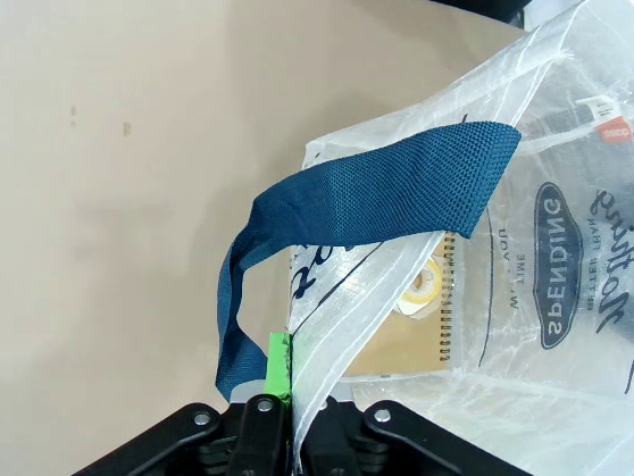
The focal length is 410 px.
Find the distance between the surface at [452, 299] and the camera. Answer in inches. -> 15.1in
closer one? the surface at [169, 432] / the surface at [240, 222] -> the surface at [169, 432]
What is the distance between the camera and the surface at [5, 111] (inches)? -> 12.0in
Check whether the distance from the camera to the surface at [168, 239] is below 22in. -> yes
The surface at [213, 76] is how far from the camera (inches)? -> 14.3in
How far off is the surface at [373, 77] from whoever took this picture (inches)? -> 16.0in
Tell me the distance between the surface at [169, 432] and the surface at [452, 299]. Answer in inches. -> 13.4in
